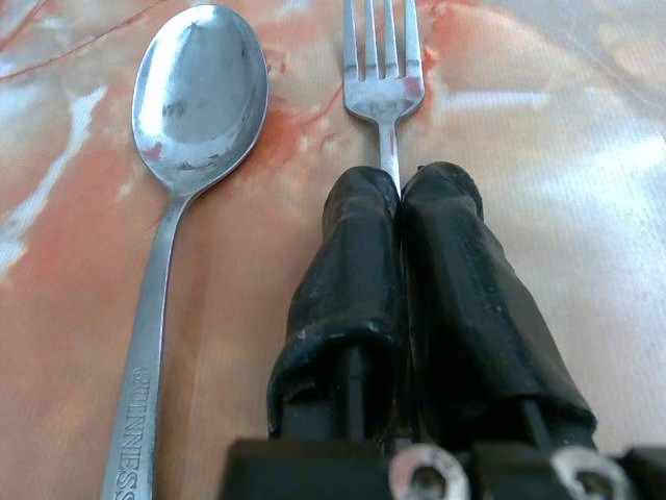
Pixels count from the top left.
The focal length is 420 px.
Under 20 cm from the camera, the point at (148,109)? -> Yes.
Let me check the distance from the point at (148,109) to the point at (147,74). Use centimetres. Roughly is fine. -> 1 cm.
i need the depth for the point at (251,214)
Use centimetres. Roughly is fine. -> 11 cm.
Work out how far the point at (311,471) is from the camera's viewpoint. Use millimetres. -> 54 mm.
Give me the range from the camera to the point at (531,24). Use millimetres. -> 125 mm.
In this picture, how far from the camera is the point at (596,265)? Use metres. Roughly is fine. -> 0.09 m.
